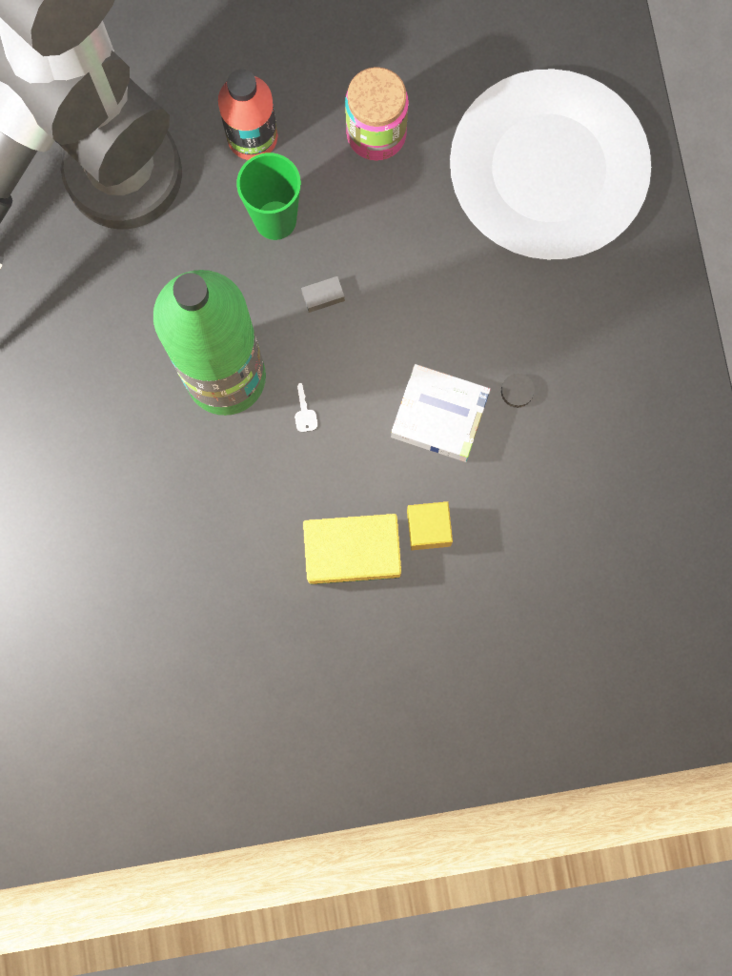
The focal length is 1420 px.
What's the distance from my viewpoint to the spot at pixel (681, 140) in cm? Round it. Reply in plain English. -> 253 cm, roughly.
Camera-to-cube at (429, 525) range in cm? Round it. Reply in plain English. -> Depth: 148 cm.
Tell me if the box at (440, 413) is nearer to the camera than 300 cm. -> Yep.
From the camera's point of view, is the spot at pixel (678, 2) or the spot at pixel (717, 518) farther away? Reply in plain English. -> The spot at pixel (678, 2) is the farther one.
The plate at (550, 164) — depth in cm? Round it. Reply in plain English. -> I'd say 159 cm.
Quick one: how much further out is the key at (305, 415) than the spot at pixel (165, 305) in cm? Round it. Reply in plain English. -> Around 25 cm deeper.
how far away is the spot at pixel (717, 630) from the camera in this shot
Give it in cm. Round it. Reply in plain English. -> Depth: 151 cm.
